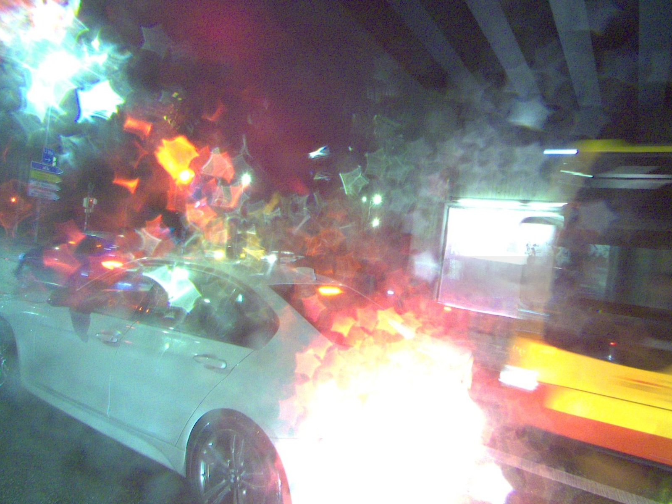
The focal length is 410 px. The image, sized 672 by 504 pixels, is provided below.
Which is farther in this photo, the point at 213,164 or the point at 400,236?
the point at 213,164

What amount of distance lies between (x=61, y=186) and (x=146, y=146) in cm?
4469

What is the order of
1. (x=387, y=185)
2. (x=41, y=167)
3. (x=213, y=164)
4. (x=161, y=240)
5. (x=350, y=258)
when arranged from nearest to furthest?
(x=350, y=258) < (x=41, y=167) < (x=387, y=185) < (x=161, y=240) < (x=213, y=164)

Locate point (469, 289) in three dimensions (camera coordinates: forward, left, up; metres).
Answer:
(10.59, -3.35, -0.92)

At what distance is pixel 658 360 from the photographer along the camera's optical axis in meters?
3.46

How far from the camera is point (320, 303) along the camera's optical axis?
284 centimetres

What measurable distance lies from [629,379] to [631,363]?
132mm

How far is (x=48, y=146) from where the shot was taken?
24049 millimetres

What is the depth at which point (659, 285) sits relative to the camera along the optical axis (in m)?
3.54

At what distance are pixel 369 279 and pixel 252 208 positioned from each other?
2645 inches

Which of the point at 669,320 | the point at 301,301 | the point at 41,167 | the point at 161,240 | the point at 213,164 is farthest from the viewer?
the point at 213,164

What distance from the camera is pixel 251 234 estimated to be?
71223 mm

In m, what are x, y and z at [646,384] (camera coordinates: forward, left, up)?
(3.49, -2.55, -1.05)

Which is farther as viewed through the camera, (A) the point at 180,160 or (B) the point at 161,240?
(A) the point at 180,160

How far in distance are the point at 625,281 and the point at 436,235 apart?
24.6ft

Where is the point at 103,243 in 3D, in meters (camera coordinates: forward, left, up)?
(8.04, 4.60, 0.16)

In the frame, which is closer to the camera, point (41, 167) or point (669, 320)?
point (669, 320)

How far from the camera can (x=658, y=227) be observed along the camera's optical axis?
362 cm

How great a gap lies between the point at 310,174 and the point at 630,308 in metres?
27.0

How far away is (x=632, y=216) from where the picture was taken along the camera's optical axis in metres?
3.59

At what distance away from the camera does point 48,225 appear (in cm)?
4355

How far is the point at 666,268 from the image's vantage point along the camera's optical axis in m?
3.54

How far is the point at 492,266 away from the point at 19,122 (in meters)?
25.9
